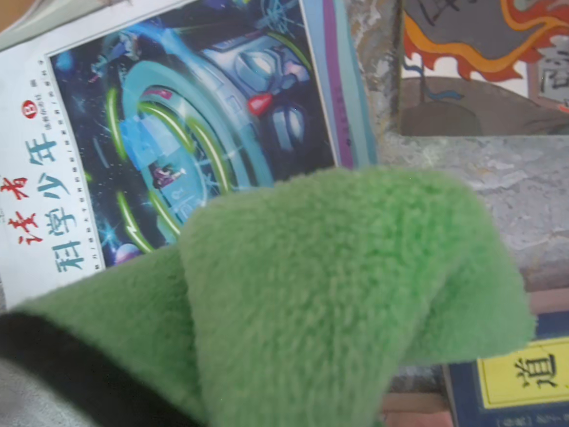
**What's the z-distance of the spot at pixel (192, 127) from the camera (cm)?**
18.9 cm.

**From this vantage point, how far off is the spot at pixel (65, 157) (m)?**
0.207 m.

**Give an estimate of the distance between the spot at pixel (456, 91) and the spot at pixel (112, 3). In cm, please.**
20.8 cm.

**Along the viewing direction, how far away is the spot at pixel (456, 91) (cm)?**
16.8 cm.

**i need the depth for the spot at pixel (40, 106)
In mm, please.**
204 mm.

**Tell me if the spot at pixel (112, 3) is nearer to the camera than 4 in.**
No.

